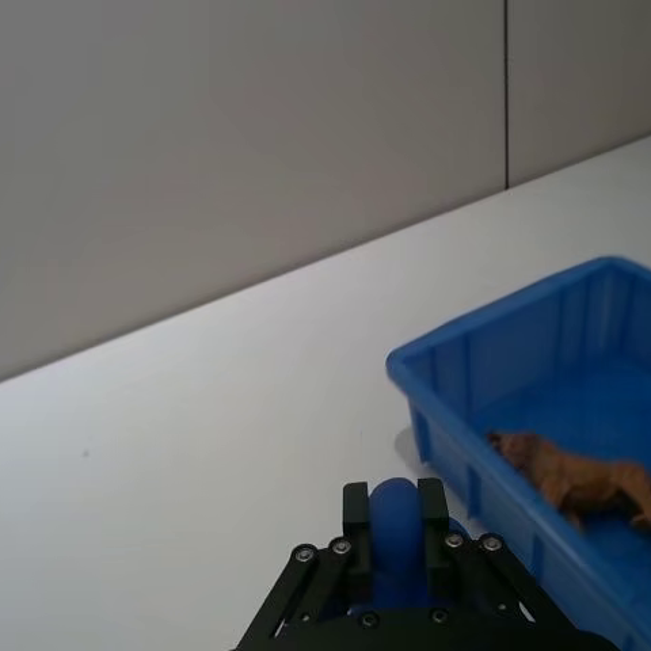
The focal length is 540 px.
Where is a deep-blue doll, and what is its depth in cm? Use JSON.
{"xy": [396, 533], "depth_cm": 15.8}
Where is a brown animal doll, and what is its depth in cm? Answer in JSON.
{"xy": [600, 484], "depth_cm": 25.5}
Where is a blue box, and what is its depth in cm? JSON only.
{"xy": [444, 375], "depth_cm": 30.3}
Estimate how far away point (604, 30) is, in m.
0.598
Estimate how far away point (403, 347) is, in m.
0.291
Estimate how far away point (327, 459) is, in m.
0.327
